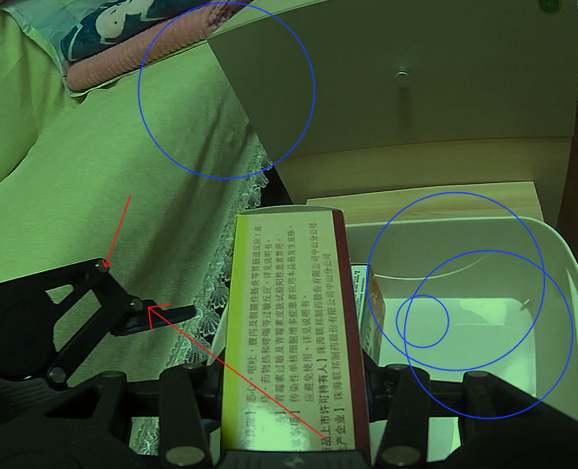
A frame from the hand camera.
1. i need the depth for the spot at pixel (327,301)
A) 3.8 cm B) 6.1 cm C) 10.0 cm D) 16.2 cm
C
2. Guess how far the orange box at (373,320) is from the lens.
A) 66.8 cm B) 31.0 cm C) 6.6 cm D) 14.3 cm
B
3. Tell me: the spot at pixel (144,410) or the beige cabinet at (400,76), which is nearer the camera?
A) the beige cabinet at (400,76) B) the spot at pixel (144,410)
B
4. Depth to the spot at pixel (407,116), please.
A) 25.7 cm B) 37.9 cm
B
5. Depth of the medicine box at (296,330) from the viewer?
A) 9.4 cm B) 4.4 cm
A
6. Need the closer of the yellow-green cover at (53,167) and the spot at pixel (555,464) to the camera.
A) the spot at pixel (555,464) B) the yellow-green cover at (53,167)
A
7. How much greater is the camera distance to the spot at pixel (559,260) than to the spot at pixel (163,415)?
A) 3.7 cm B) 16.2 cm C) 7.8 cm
B
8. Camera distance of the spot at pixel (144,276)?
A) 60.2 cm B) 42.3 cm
B
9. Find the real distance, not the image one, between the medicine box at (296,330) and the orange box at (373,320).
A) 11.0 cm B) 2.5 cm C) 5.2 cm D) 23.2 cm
D
